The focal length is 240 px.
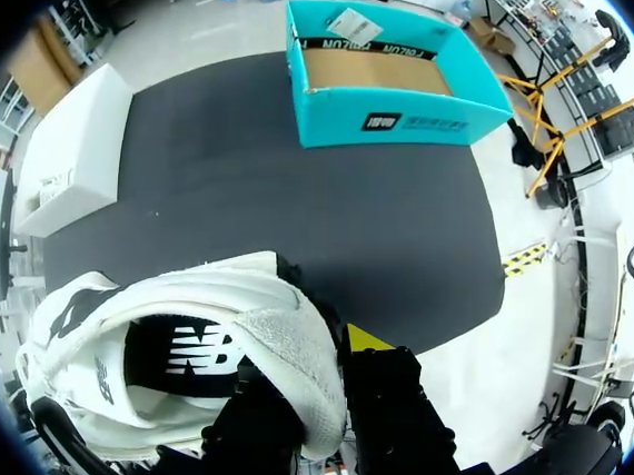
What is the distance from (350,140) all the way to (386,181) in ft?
0.323

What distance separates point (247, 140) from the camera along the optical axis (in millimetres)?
392

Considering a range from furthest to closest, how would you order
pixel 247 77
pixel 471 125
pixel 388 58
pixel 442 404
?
pixel 442 404, pixel 388 58, pixel 247 77, pixel 471 125

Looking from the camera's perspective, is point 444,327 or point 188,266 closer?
point 188,266

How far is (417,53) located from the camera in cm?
43.8

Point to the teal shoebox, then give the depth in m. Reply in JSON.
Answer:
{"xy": [396, 80], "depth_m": 0.434}

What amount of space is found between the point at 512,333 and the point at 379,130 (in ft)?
5.986

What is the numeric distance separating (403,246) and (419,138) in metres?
0.217

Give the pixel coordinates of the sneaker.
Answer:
(197,348)

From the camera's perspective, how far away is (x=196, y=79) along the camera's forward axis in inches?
15.77

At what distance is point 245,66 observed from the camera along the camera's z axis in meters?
0.415

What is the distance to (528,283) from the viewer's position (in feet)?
4.125

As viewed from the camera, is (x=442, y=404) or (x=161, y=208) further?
(x=442, y=404)

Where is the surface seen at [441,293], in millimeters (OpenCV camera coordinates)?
(233, 105, 391)

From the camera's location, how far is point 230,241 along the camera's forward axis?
36.9 centimetres

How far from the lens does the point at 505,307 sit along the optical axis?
1216 mm

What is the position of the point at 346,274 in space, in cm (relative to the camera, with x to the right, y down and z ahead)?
(4.8, 6.0, 37.9)

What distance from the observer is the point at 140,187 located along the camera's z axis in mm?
363

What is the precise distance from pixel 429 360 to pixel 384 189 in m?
1.213
